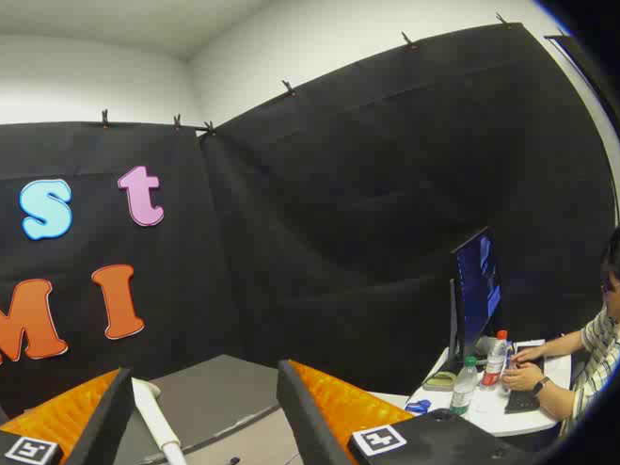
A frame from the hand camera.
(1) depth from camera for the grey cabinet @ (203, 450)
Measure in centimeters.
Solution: ~34 centimetres
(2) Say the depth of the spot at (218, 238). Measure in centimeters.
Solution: ~149 centimetres
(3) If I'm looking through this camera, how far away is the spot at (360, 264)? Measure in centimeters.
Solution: ~119 centimetres
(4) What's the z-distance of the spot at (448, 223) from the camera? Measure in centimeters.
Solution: ~104 centimetres
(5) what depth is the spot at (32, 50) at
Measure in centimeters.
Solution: ~103 centimetres
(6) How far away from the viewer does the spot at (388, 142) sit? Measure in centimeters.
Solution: ~114 centimetres
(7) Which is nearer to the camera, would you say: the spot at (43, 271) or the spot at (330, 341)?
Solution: the spot at (43, 271)
